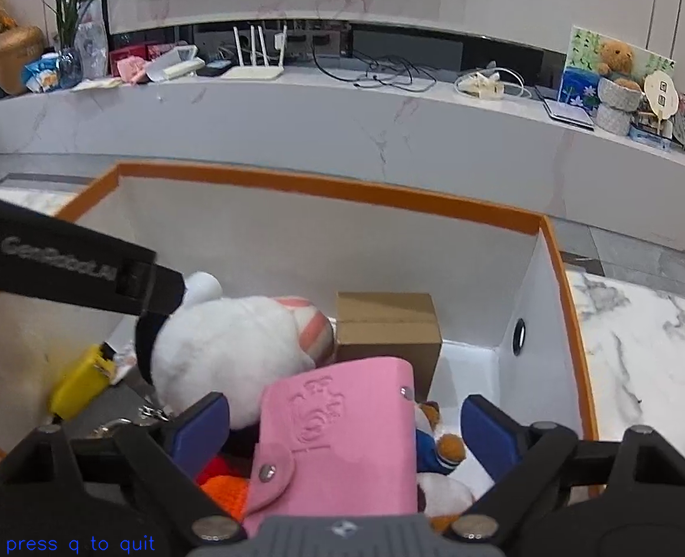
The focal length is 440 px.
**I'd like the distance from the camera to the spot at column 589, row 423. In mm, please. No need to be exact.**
131 mm.

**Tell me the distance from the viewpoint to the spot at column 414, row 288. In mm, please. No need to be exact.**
282 mm.

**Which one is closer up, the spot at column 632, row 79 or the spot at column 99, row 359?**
The spot at column 99, row 359.

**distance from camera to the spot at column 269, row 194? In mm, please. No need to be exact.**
269 mm.

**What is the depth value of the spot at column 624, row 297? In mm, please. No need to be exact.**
374 mm.

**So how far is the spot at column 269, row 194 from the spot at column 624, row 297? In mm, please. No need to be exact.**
349 mm.

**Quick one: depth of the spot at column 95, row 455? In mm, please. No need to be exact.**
74 mm.

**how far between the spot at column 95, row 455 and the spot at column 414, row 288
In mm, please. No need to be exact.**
232 mm.

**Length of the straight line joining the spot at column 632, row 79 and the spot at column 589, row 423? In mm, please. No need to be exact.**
1599 mm.

